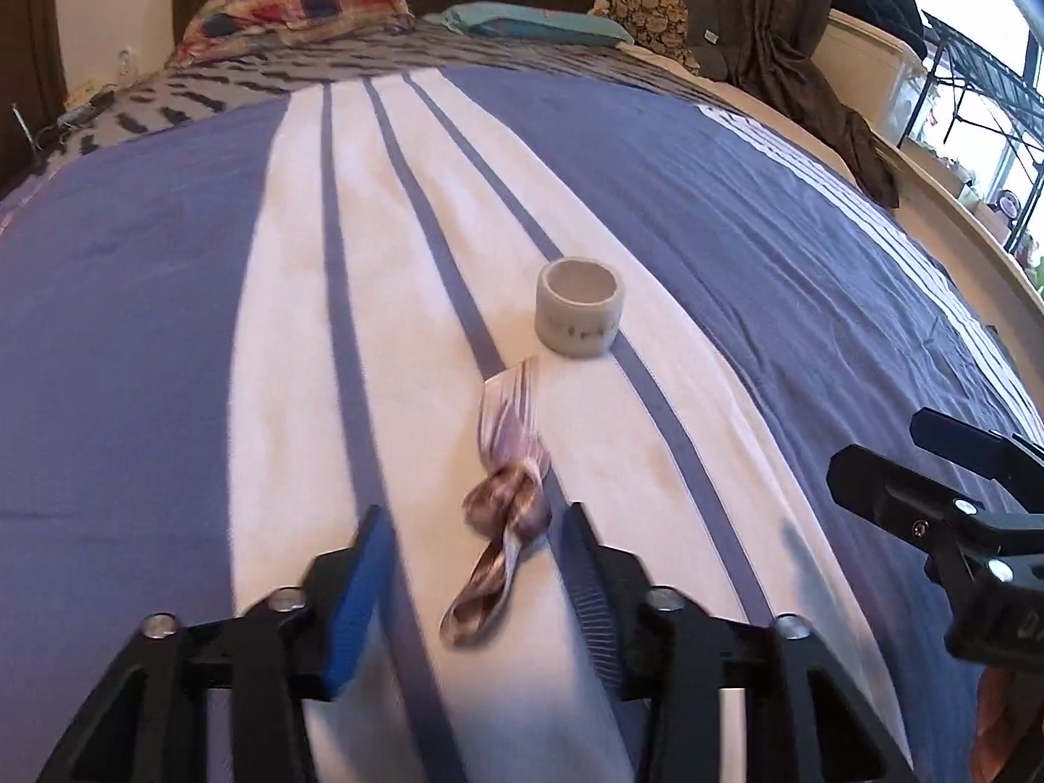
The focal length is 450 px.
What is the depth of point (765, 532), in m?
0.13
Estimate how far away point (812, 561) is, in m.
0.12
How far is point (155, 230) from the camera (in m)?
0.23
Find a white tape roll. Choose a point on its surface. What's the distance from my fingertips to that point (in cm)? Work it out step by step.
Where the fingertips would meet: at (477, 520), depth ≈ 13.1 cm
White tape roll: at (578, 306), depth ≈ 15.6 cm
Ahead = object depth - fingertip depth = 15.6 - 13.1 = 2.5 cm
Right of the fingertips ≈ 3.6 cm
Down from the fingertips ≈ -7.0 cm
Distance = √(ahead² + right² + down²) = √(2.5² + 3.6² + (-7.0)²) = 8.3 cm
